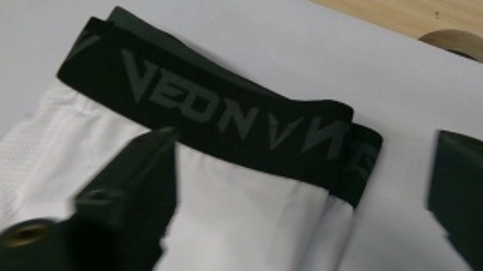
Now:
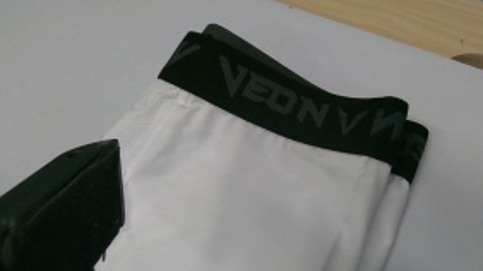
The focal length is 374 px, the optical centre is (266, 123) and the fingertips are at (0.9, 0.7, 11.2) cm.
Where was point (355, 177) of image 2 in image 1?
[281, 207]
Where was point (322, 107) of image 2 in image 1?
[250, 112]
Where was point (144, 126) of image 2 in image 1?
[36, 139]
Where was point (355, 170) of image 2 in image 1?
[281, 198]
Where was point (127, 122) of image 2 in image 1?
[17, 135]
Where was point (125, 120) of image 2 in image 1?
[15, 133]
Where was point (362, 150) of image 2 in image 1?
[291, 171]
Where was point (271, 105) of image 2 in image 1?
[186, 111]
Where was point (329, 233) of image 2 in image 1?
out of view
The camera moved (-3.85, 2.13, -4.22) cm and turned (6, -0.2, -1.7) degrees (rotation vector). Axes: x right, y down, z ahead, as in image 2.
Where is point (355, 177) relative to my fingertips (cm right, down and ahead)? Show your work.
Same point in image 1: (281, 207)
Lens distortion: small
With the camera's turn undone = (281, 207) rotated by (-6, 0.2, 1.7) degrees = (280, 250)
Shift in x = 280 - 355 = -75 px
Pixels from centre = 280 - 266 = 14 px
Depth = (focal length * move right - pixels from centre * move ahead) / shift = (374 * (-3.85) - 14 * (-4.22)) / (-75) = (-1439.9 - (-59.08)) / (-75) = -1380.82 / (-75) = 18.4 cm
Right of the camera = (x - centre x) * depth / focal length = (355 - 266) * 18.4 / 374 = 4.4 cm
Down from the camera = (y - centre y) * depth / focal length = (177 - 123) * 18.4 / 374 = 2.7 cm
Offset = (right, down, depth) - fingertips = (4.4, 2.7, 18.4) - (0.9, 0.7, 11.2) = (3.5, 2.0, 7.2) cm
Is that point where the fingertips would close? no
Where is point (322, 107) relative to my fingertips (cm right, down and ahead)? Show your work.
Same point in image 1: (250, 112)
Lens distortion: small
With the camera's turn undone = (250, 112) rotated by (-6, 0.2, 1.7) degrees = (251, 151)
Shift in x = 251 - 322 = -71 px
Pixels from centre = 251 - 266 = -15 px
Depth = (focal length * move right - pixels from centre * move ahead) / shift = (374 * (-3.85) - (-15) * (-4.22)) / (-71) = (-1439.9 - 63.3) / (-71) = -1503.2 / (-71) = 21.2 cm
Right of the camera = (x - centre x) * depth / focal length = (322 - 266) * 21.2 / 374 = 3.2 cm
Down from the camera = (y - centre y) * depth / focal length = (107 - 123) * 21.2 / 374 = -0.9 cm
Offset = (right, down, depth) - fingertips = (3.2, -0.9, 21.2) - (0.9, 0.7, 11.2) = (2.3, -1.6, 10.0) cm
Is that point where the fingertips would close? no
